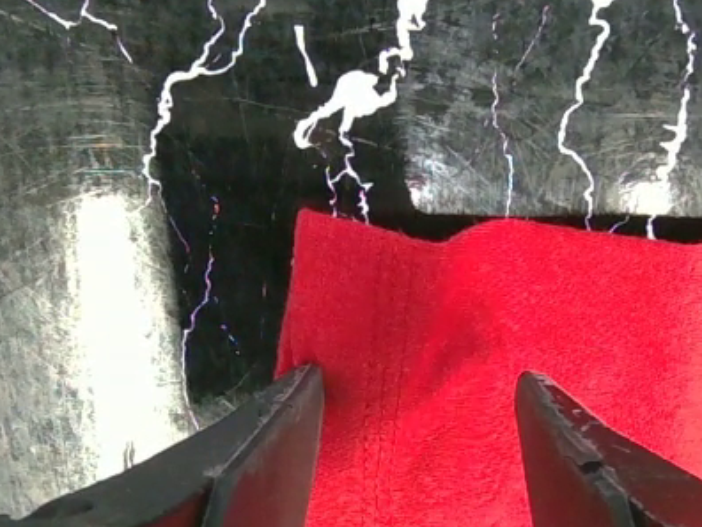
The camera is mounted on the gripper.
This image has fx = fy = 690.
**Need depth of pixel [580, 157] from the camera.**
Somewhere near 15.1 cm.

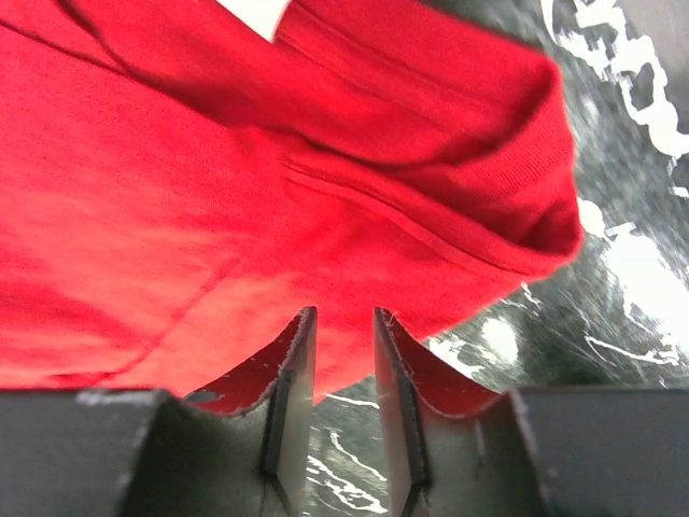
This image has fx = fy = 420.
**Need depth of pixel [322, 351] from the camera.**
Somewhere near 20.0 cm.

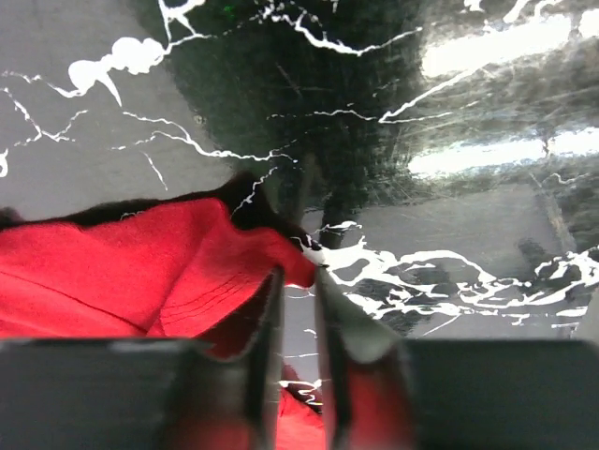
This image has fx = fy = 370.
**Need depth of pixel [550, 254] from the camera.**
Somewhere near 12.5 cm.

